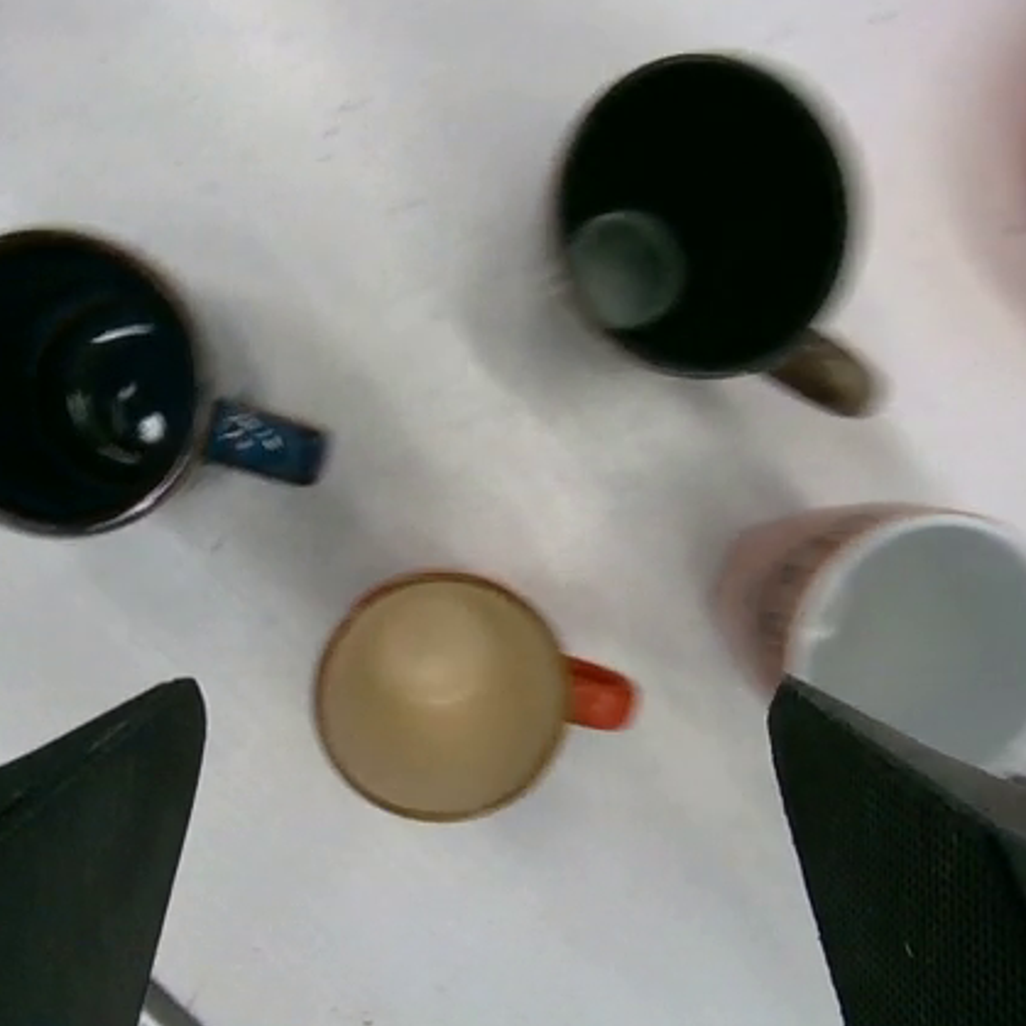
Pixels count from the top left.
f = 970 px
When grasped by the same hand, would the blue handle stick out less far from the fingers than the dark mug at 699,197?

yes

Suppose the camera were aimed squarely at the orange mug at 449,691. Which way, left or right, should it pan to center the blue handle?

left

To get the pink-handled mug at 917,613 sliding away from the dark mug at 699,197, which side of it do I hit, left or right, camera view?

left

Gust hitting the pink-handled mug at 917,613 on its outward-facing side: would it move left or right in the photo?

left

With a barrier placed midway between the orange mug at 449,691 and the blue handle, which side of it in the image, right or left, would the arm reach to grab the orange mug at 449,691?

right

